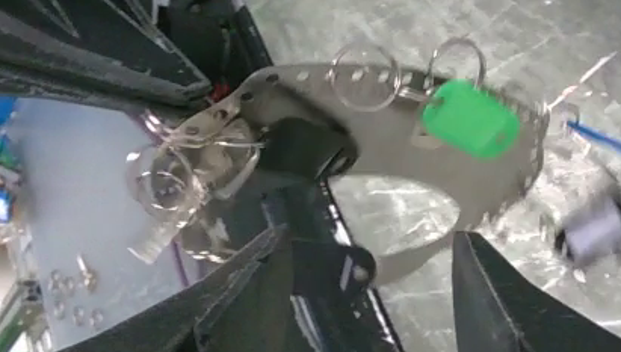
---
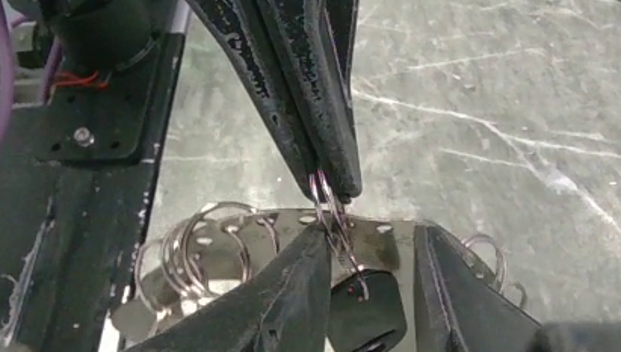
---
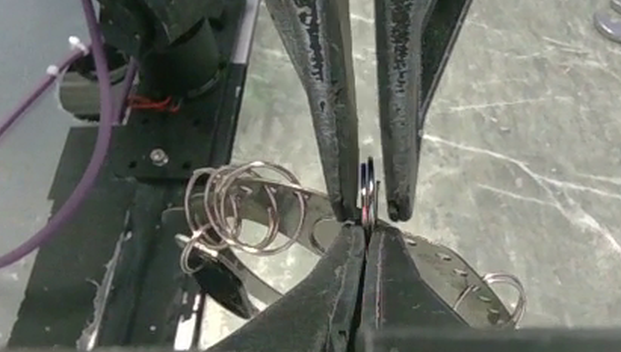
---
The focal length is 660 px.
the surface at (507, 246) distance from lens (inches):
18
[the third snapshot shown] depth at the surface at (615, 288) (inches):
16
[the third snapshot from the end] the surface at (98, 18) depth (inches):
8
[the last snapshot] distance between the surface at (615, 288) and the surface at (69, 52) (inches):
19
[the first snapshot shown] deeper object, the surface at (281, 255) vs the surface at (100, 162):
surface at (100, 162)
